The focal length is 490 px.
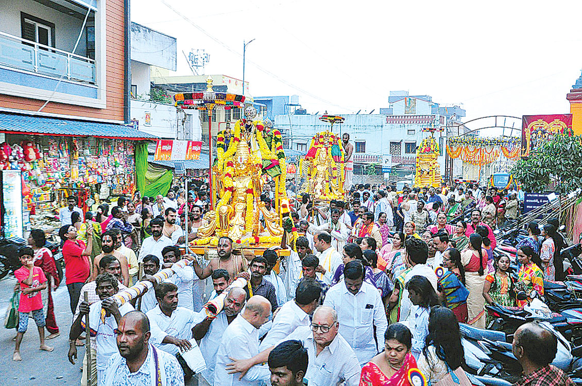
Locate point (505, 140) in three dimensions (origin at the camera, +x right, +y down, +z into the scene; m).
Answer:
(8.96, -2.21, 20.39)

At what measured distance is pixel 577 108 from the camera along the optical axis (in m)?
17.7

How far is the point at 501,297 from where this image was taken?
5.80m

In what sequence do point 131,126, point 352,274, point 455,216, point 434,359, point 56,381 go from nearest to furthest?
point 434,359
point 352,274
point 56,381
point 455,216
point 131,126

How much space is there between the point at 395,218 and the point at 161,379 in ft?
35.9

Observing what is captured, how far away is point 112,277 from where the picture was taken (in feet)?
14.6

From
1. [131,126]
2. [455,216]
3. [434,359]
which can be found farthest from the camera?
[131,126]

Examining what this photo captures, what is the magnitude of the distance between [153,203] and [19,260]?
6454mm

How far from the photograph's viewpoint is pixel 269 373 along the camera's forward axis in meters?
3.71

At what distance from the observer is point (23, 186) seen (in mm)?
10797

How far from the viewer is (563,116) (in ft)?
59.5

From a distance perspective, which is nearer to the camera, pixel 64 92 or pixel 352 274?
pixel 352 274

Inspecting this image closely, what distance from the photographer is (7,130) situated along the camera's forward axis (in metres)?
9.69

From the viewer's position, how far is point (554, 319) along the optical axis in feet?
17.4

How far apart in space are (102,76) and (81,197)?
11.8ft

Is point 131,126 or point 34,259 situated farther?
point 131,126

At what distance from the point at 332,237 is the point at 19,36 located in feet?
32.9

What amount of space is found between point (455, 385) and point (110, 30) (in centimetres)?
1403

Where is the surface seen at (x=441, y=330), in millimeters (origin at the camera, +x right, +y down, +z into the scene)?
(1024, 936, 3316)

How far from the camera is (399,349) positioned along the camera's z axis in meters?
3.04

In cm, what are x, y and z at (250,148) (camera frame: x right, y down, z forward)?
(-73, -78, 870)

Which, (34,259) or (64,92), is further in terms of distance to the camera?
(64,92)

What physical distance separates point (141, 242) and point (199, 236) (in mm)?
2224
